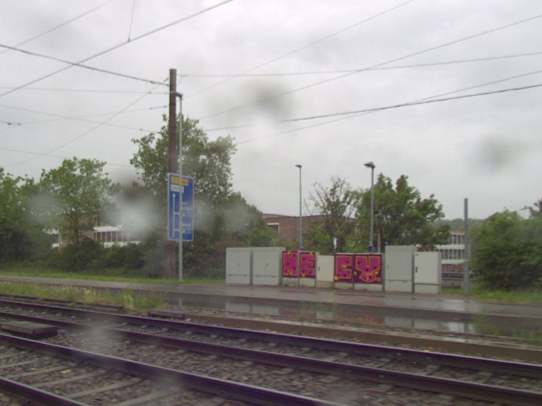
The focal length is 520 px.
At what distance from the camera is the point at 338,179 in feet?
174

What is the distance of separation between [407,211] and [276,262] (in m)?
17.7

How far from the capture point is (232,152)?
46.6m

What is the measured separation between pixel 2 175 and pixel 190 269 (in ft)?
92.8

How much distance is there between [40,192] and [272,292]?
127 ft

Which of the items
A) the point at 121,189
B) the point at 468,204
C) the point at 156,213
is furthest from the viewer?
the point at 121,189

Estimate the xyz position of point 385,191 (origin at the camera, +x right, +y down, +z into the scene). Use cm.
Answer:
(784, -69, 3730)

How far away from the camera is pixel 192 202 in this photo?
2832cm

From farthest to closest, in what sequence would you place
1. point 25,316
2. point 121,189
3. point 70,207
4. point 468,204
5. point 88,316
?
point 121,189, point 70,207, point 468,204, point 88,316, point 25,316

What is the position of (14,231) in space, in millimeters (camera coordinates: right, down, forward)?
(-30161, 3167, 58773)

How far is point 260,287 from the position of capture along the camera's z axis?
72.2 feet

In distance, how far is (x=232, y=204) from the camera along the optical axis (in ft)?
184

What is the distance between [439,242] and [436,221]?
5.73 ft

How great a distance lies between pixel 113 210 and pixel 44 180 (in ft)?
23.5

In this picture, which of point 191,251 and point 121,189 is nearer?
point 191,251

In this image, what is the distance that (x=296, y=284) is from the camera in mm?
21600

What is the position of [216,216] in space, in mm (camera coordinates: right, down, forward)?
(-4737, 1116, 44259)

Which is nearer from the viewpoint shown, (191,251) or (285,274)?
(285,274)

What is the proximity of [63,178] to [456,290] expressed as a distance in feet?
126

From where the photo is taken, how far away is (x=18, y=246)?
56710mm

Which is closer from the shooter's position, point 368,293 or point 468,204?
point 468,204

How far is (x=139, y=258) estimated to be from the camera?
46057 mm

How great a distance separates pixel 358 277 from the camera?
65.3ft
